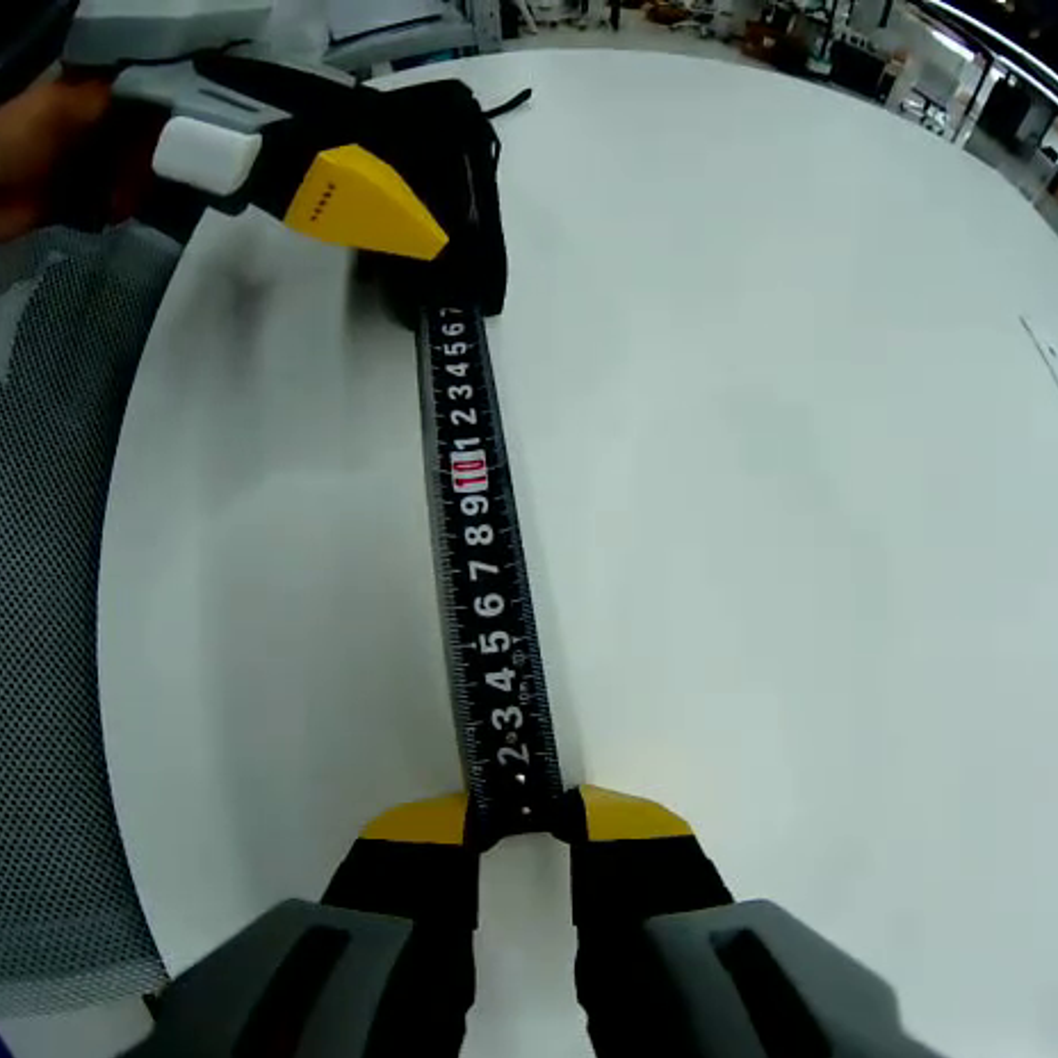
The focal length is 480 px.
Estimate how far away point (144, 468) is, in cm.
16.3
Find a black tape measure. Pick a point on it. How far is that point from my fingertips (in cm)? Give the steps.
Where the fingertips would meet: at (543, 783), depth ~ 12.5 cm
Black tape measure: at (489, 632), depth ~ 12.1 cm
Ahead = object depth - fingertip depth = 12.1 - 12.5 = -0.4 cm
Right of the fingertips ~ -1.4 cm
Down from the fingertips ~ -4.4 cm
Straight-line distance = sqrt(ahead**2 + right**2 + down**2) = sqrt((-0.4)**2 + (-1.4)**2 + (-4.4)**2) = 4.6 cm
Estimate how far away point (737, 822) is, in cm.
12.1
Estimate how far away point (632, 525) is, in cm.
14.6
